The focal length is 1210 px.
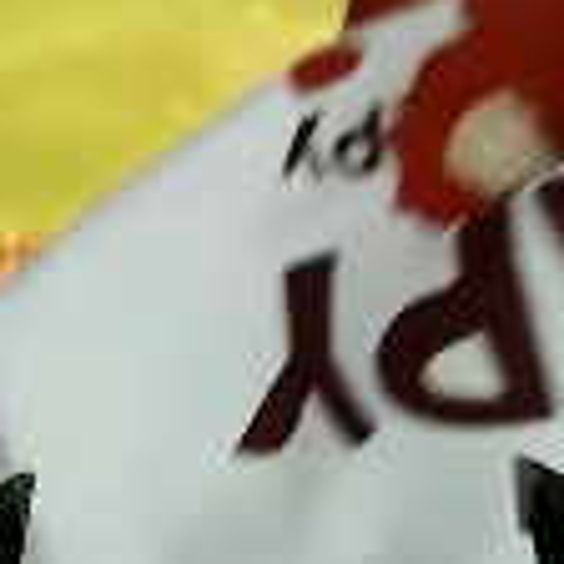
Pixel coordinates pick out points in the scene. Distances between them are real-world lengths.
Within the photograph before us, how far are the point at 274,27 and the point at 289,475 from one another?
0.115m

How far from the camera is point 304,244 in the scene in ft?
1.009

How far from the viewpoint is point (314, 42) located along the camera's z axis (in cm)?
30.2

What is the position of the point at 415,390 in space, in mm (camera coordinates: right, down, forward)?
(34, 28, 313)

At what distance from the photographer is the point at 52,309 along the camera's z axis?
304 mm

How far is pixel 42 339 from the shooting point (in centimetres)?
30.5

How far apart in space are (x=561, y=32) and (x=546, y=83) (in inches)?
0.50

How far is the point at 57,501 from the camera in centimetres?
31.1

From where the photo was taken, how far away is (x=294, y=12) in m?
0.300

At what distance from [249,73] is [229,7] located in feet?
0.054

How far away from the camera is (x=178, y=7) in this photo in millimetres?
298

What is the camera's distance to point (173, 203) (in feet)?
0.998

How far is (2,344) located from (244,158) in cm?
7.7

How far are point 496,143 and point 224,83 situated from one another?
7.0cm

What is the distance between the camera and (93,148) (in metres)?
0.301

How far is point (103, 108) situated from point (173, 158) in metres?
0.021

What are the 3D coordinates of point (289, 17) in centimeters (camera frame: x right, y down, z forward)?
(0.2, -6.5, 30.0)

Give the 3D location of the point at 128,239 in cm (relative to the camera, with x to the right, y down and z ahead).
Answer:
(-3.9, -1.1, 30.4)
